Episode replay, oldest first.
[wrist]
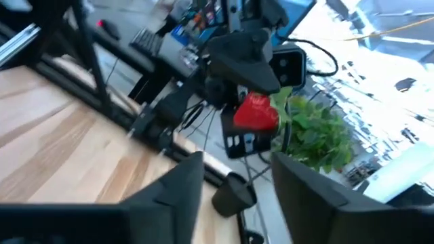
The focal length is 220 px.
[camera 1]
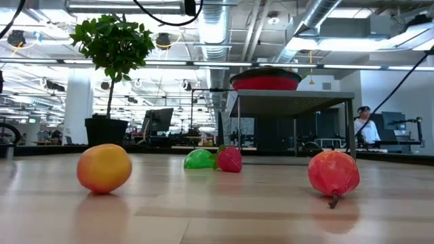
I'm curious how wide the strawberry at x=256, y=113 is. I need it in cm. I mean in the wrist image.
The span of the strawberry at x=256, y=113 from edge to edge is 3.0 cm.

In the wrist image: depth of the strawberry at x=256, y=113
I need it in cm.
The range from the camera to the strawberry at x=256, y=113 is 16.3 cm.

